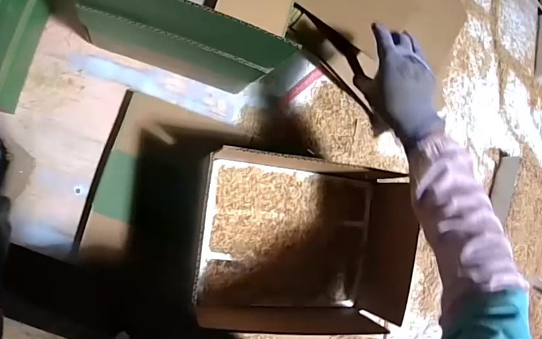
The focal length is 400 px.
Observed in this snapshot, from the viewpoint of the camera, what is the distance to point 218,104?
616 mm

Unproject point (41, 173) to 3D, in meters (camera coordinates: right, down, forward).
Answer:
(-0.338, 0.006, 0.523)

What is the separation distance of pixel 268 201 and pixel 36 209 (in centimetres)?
34.5

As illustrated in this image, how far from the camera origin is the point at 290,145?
636 millimetres

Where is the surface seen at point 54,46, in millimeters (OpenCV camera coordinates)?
(-330, -195, 532)

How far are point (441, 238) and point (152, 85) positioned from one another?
457 millimetres

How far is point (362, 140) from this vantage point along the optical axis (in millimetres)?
677

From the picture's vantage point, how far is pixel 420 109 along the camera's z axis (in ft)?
1.326

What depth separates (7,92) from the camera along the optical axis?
46.3cm

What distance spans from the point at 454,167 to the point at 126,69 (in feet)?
1.567

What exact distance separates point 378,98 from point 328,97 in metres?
0.242

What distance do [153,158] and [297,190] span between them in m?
0.201

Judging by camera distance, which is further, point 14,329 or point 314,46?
point 14,329

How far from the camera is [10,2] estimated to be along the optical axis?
383 mm

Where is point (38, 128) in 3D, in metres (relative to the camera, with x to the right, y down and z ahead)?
(-0.343, -0.062, 0.521)

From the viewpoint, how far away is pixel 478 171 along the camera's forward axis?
796mm

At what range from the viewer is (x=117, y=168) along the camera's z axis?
0.529 meters

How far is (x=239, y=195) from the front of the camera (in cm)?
49.5

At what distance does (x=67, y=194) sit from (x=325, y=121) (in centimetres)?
42.9
